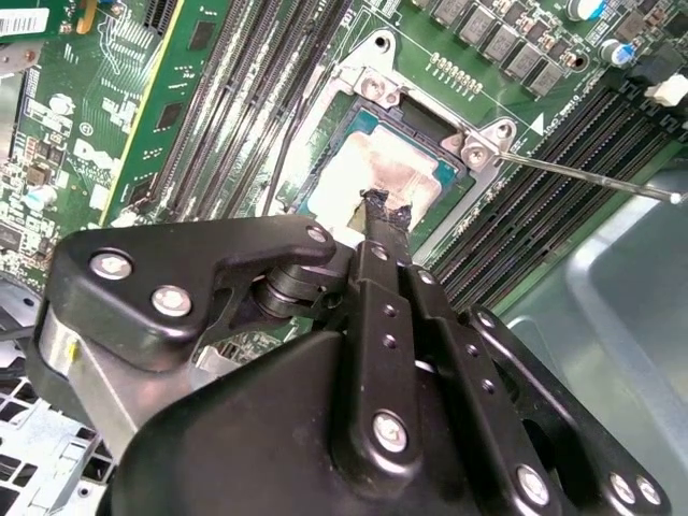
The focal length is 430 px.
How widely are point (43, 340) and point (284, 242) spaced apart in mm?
51

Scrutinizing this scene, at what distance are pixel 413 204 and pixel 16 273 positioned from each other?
7.74 inches

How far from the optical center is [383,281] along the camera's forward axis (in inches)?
4.25

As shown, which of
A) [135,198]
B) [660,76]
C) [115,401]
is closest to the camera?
[115,401]

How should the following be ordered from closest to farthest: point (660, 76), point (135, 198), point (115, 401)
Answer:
point (115, 401)
point (660, 76)
point (135, 198)

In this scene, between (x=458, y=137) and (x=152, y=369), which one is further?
(x=458, y=137)

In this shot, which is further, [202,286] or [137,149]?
[137,149]

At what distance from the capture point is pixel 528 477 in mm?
66

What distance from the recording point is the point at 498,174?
17.0 cm

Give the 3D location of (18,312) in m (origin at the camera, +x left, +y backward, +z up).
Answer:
(0.173, -0.226, -0.030)

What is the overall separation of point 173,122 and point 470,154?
4.32 inches

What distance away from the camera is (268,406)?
6.5 cm

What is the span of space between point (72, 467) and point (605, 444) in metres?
0.25

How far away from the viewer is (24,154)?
17.5cm

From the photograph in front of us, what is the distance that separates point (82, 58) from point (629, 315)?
0.22 m

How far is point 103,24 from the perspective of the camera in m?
0.15

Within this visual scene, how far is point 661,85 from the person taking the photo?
0.447 feet

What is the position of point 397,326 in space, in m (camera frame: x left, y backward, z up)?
(-0.011, -0.089, -0.015)

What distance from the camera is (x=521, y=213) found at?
175mm

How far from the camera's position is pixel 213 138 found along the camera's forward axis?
16.4 cm

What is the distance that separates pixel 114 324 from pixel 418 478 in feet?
0.17

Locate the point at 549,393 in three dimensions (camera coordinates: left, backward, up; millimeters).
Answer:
(-49, -100, -33)

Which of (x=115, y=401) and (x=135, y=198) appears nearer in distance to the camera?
(x=115, y=401)
